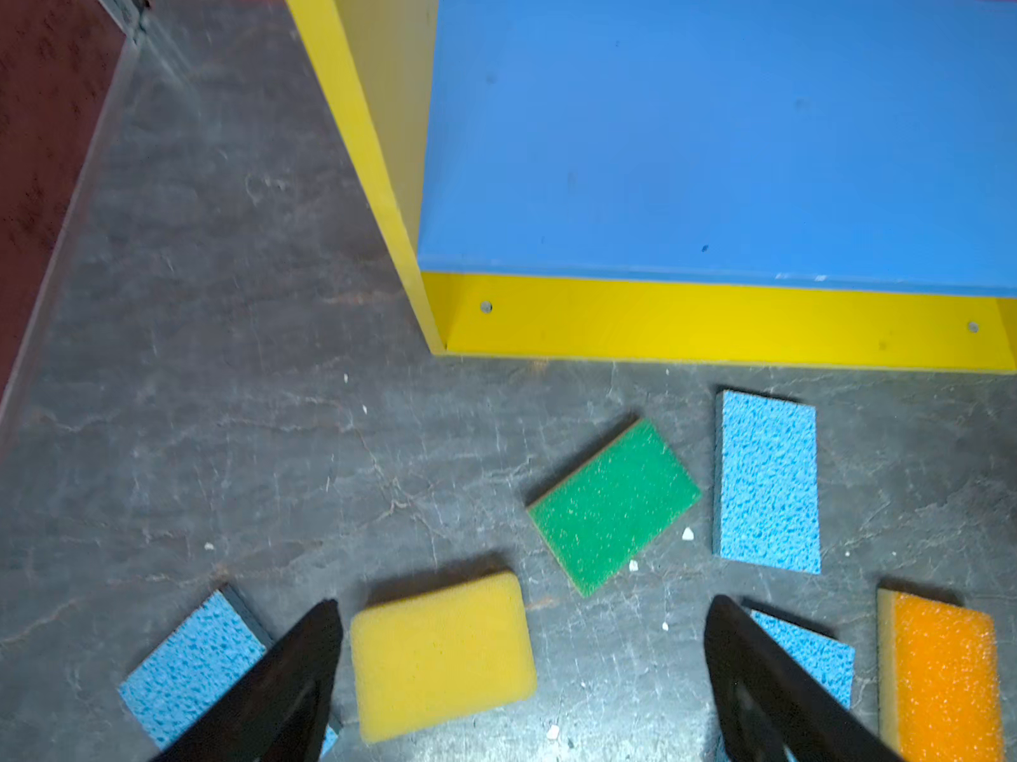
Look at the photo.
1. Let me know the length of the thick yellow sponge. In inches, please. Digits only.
4.4
